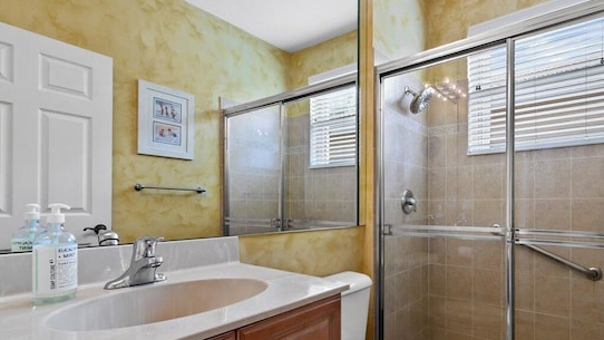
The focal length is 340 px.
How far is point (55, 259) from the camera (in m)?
0.732
